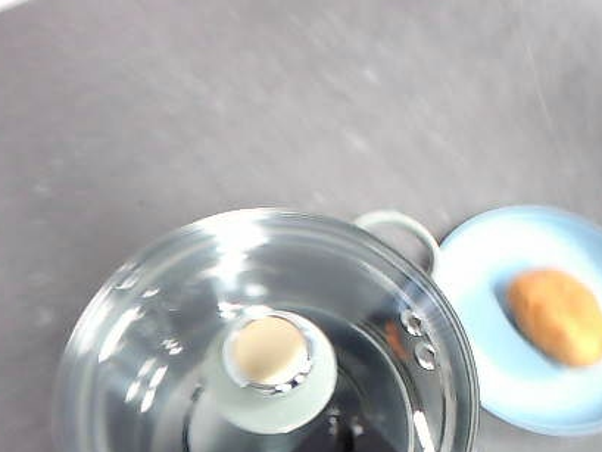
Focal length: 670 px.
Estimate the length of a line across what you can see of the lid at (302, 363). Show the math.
True span ≈ 24.6 cm
Edge pixels: (54, 409), (462, 334)
Span in the image = √((462 − 54)² + (409 − 334)²) = 415 px
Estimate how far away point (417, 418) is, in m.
0.428
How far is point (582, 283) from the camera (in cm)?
54.2
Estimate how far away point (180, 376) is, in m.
0.445
